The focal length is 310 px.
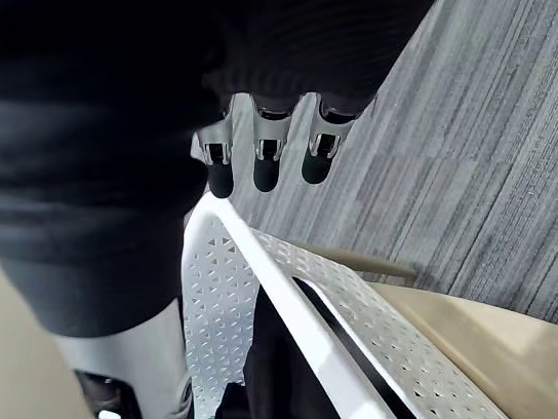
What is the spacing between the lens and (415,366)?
18.5 cm

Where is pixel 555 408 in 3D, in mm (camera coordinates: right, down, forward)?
(144, 103, 158)

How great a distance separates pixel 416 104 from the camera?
82.2 cm

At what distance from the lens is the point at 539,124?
0.586 m

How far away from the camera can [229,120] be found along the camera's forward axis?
0.133 meters

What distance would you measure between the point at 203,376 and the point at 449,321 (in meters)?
0.228

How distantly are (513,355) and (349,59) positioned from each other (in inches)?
8.11

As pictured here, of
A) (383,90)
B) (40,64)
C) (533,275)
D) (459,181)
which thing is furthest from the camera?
(383,90)

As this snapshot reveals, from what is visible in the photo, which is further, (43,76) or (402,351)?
(402,351)

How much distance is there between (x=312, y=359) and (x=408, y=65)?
3.070ft

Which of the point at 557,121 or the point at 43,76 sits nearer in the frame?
the point at 43,76

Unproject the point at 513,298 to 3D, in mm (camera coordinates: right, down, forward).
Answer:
(393, 150, 531)

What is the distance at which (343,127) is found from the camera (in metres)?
0.139

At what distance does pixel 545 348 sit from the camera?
0.175m

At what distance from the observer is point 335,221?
3.067 feet

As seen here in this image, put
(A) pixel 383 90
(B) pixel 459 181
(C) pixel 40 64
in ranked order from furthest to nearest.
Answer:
(A) pixel 383 90 → (B) pixel 459 181 → (C) pixel 40 64

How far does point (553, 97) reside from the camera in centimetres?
58.1

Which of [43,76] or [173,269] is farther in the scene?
[173,269]

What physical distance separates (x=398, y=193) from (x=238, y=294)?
613mm

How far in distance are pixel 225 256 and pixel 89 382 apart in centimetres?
20.7

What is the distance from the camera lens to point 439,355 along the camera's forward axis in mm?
200

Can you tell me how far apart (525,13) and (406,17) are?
842 millimetres

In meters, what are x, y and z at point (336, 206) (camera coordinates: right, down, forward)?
(0.172, -0.006, 0.948)
